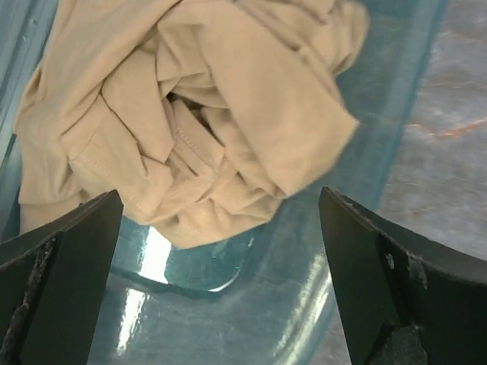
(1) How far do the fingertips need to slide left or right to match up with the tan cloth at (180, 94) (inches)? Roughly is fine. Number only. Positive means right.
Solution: -1
